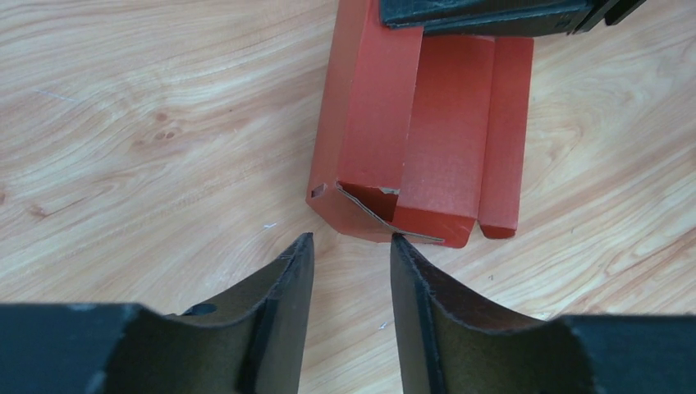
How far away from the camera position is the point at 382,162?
0.128 m

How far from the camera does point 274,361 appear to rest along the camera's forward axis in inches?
3.19

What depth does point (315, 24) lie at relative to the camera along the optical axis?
216mm

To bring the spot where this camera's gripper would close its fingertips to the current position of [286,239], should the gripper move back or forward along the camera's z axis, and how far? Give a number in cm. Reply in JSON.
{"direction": "forward", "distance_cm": 5.1}

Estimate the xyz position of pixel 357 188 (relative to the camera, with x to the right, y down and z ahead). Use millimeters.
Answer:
(1, -4, 130)

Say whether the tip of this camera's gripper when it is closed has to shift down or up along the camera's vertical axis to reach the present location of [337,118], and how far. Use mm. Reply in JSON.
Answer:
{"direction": "up", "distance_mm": 50}

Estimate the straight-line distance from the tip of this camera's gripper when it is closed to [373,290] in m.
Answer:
0.067

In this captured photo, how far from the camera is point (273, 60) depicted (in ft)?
0.687

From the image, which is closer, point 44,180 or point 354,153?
point 354,153

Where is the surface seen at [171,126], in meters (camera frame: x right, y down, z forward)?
(-0.102, -0.041, 0.197)

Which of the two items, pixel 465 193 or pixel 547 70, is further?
pixel 547 70

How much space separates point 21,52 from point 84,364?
24.0 cm

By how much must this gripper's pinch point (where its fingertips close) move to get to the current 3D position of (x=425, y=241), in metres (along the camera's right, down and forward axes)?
(0.043, 0.007, 0.057)

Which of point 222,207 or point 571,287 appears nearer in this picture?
point 222,207

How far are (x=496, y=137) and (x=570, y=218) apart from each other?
0.082 meters

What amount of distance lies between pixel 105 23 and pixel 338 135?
0.539ft

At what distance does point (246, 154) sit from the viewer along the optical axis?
0.202 meters

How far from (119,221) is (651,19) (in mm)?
378

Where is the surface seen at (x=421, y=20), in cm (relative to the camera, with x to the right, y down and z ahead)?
(2.5, -6.6, 13.0)

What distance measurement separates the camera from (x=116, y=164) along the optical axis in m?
0.190

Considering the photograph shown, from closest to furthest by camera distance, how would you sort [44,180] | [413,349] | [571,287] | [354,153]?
[413,349] → [354,153] → [44,180] → [571,287]

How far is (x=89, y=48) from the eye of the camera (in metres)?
0.194

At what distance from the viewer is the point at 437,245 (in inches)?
8.37

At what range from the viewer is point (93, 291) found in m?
0.182

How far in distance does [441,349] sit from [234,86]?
18.7cm

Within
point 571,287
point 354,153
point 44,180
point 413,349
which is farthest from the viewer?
point 571,287

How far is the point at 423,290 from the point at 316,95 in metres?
0.154
